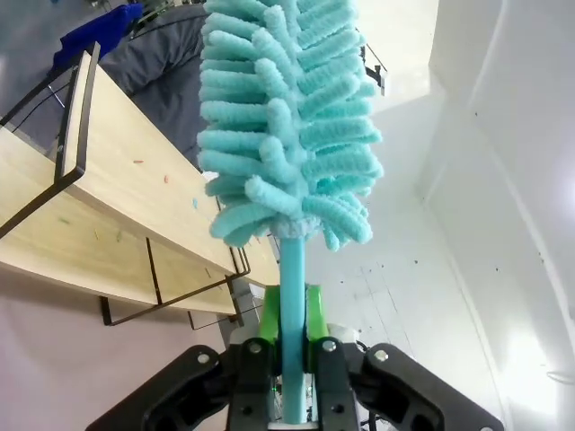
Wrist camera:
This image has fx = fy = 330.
what's the real distance the point at <53, 312> to the fluffy duster at pixel <287, 118> Answer: 0.62 metres
What's the range from the camera to the fluffy duster at pixel <287, 118>? Answer: 0.10 metres
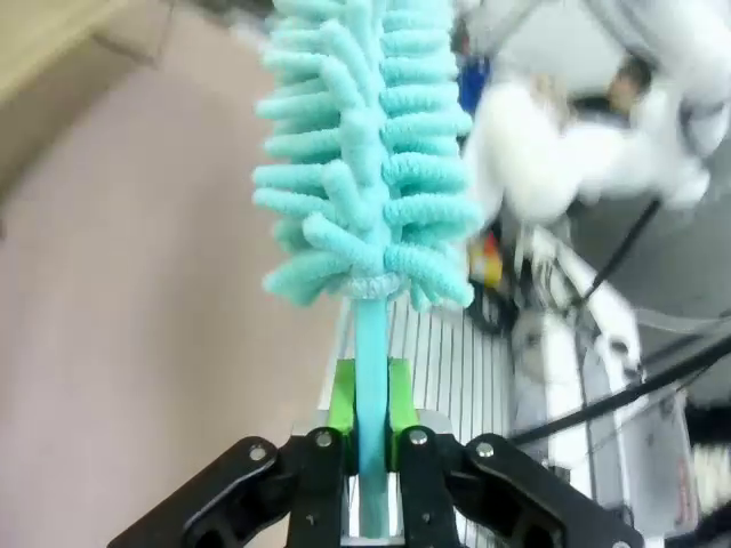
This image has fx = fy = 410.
what's the real distance the turquoise duster at pixel <366, 171> to the point at <509, 203> Answer: 0.59 metres
What's the range from the camera to the turquoise duster at pixel <366, 171>? Answer: 0.10 metres
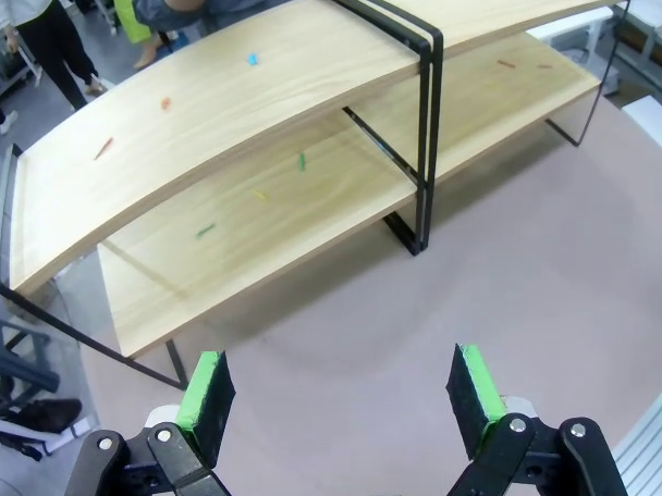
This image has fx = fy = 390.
what's the real distance the point at <101, 347> to the point at <548, 369> Answer: 0.55 metres
What's the range from the camera to the matte pinkish table at pixel <506, 258>? Answer: 0.56 metres
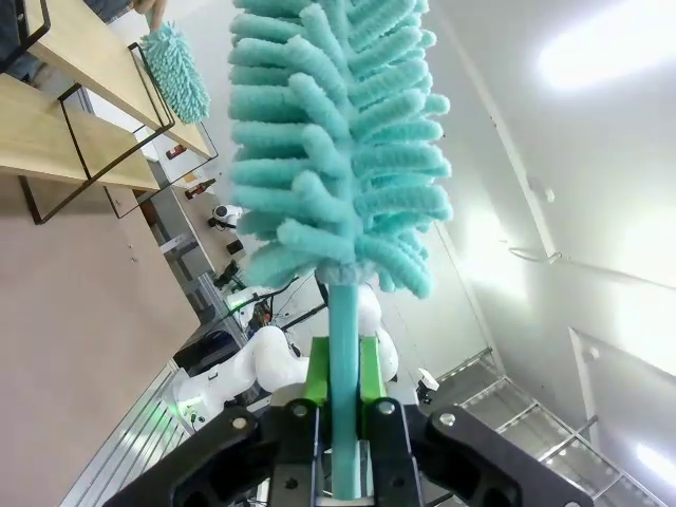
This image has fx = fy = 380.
what's the real distance the point at <596, 224> to the fluffy teal microfibre duster at pixel <333, 136> Answer: 2.05 metres
What's the range from the camera to the point at <188, 15>? Answer: 2.36 metres
